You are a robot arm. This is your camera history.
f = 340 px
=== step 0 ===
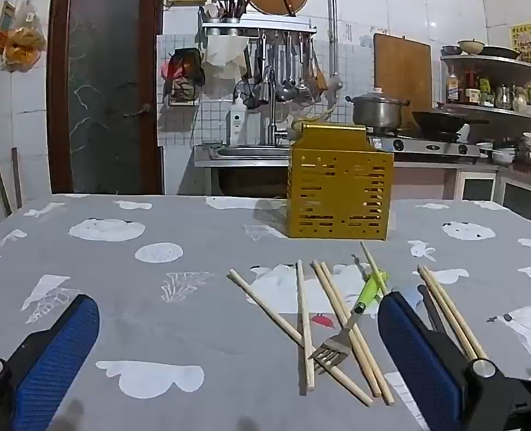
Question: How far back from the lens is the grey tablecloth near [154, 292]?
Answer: 0.324 m

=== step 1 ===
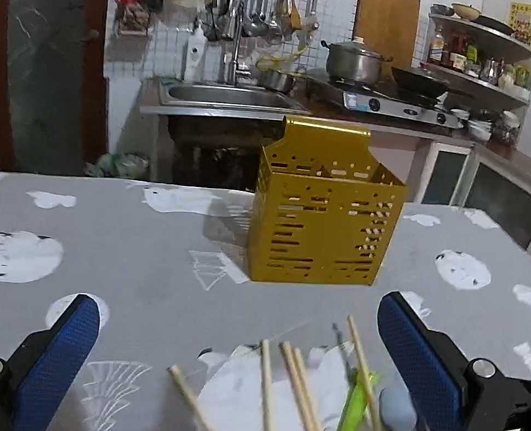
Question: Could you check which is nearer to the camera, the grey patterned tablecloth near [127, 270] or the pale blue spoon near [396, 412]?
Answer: the pale blue spoon

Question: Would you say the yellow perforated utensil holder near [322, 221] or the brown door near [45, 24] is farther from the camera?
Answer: the brown door

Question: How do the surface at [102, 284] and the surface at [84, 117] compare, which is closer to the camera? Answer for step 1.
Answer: the surface at [102, 284]

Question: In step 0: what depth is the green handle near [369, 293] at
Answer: 0.323 m

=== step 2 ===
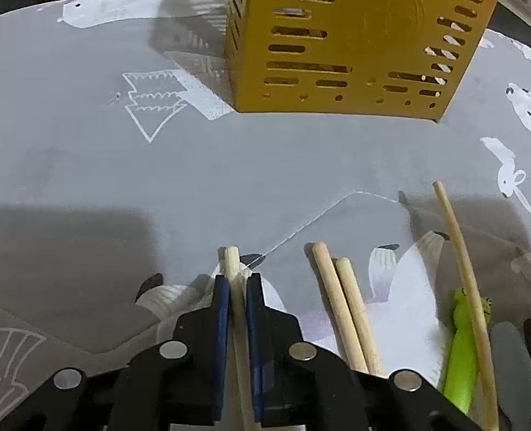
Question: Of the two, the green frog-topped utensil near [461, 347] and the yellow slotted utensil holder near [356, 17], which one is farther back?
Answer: the yellow slotted utensil holder

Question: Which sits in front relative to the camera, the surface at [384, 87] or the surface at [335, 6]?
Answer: the surface at [335, 6]

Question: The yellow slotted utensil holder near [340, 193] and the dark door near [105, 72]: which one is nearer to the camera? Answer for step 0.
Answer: the yellow slotted utensil holder

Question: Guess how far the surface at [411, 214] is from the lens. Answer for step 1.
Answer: 0.565 m

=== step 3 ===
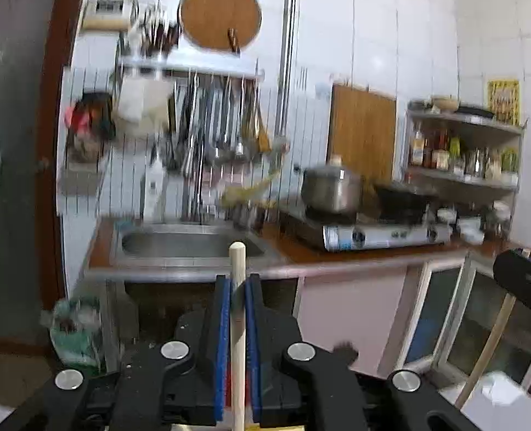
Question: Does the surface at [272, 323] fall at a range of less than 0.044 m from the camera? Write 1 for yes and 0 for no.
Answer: 0

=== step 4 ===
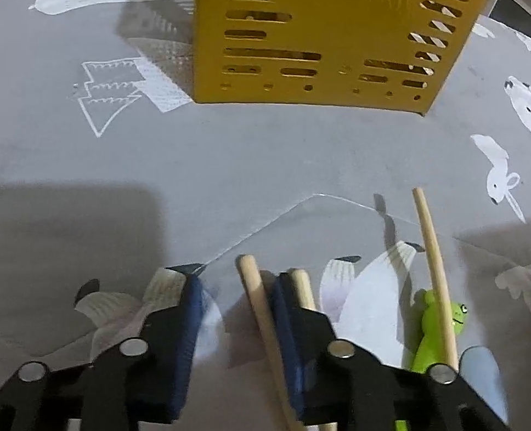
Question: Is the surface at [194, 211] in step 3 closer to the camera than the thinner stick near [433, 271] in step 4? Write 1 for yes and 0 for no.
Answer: 0

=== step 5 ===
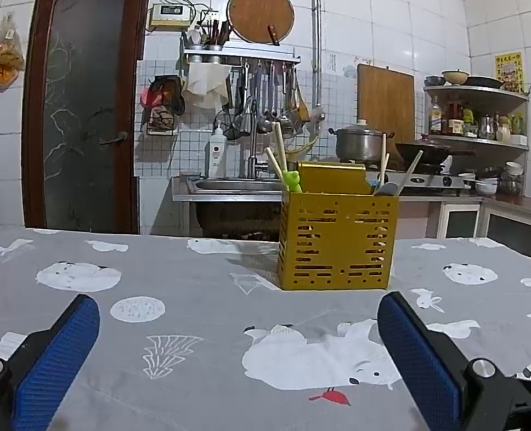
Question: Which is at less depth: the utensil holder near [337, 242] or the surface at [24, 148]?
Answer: the utensil holder near [337, 242]

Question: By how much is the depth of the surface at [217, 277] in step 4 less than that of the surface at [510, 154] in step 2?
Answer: 0.085 m

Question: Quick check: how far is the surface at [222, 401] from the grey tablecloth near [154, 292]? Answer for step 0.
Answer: 0.160 m

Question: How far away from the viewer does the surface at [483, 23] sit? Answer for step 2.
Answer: 0.150 m

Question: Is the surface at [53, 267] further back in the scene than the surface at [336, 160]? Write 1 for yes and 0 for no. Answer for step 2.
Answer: 0

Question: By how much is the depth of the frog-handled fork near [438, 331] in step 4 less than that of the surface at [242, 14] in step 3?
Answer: 1.176 m

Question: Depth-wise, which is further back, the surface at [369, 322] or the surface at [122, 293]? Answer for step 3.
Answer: the surface at [369, 322]

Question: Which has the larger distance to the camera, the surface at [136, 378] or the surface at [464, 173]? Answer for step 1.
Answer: the surface at [464, 173]

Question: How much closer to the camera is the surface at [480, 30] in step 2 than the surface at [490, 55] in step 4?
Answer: 0.118 m

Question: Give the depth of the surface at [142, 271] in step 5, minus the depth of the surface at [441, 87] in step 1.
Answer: -0.932 m

